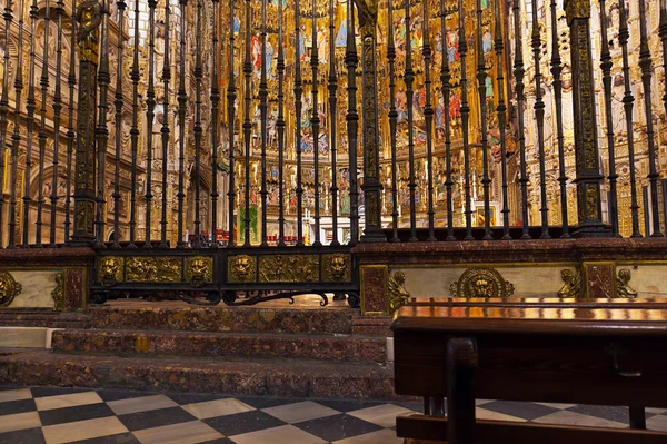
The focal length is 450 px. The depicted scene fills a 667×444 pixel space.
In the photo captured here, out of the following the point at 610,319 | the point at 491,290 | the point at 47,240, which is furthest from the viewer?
the point at 47,240

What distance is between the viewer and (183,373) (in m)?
3.11

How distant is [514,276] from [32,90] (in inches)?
193

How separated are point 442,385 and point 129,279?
358 centimetres

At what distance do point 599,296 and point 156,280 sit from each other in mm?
3602

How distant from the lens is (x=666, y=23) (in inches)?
140

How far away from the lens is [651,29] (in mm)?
9961

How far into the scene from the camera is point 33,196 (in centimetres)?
882

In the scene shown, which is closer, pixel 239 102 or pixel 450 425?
pixel 450 425

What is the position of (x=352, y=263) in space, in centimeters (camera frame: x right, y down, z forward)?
(16, 34, 371)

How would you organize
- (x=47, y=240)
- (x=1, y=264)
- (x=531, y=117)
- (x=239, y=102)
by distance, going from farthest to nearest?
1. (x=239, y=102)
2. (x=531, y=117)
3. (x=47, y=240)
4. (x=1, y=264)

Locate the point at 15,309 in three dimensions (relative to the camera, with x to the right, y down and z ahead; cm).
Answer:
(-292, 81, 413)

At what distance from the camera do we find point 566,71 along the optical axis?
10930mm

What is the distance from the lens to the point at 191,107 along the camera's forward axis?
45.3 ft

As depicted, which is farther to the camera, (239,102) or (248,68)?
(239,102)

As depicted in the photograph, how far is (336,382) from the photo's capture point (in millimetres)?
2916

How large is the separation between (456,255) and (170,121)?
1200 cm

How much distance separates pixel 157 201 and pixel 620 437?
1274cm

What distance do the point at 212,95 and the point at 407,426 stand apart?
3631mm

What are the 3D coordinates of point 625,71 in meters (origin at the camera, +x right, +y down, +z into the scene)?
(2.29, -1.18, 3.53)

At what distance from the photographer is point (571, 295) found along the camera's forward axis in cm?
328

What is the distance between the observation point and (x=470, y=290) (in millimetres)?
3408
